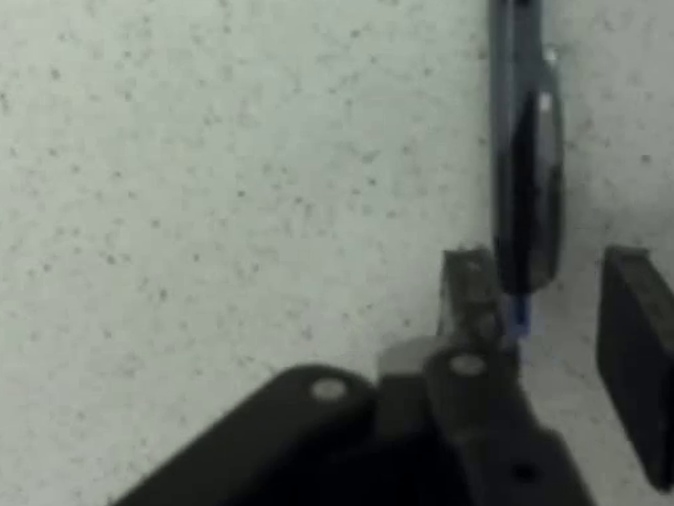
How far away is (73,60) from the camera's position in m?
0.21

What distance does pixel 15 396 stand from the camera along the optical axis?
24.7cm

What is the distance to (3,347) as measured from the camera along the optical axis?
0.24 meters

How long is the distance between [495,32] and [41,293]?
0.404 feet

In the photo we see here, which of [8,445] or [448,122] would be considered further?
[8,445]

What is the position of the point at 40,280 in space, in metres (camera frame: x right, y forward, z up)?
(-0.070, 0.234, -0.006)

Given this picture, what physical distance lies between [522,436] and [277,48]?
123 mm

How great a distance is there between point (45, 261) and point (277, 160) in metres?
0.06

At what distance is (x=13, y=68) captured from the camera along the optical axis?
0.705ft

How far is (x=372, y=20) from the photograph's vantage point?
19.9 centimetres

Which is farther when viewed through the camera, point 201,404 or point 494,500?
point 201,404

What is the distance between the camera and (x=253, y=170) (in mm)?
215

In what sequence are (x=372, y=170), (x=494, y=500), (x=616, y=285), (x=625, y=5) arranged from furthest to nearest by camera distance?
1. (x=372, y=170)
2. (x=625, y=5)
3. (x=616, y=285)
4. (x=494, y=500)

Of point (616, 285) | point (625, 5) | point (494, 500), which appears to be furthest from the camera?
point (625, 5)

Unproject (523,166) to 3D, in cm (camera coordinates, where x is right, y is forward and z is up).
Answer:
(3.9, 20.1, 1.8)

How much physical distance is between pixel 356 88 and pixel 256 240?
0.04m

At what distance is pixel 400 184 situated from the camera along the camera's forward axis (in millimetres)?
212

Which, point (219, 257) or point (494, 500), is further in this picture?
point (219, 257)

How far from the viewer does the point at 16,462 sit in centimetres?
25.4

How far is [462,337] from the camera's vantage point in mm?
139

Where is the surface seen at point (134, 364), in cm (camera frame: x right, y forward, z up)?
(-4.9, 23.8, -2.7)

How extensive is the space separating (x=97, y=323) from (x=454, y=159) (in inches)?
3.74
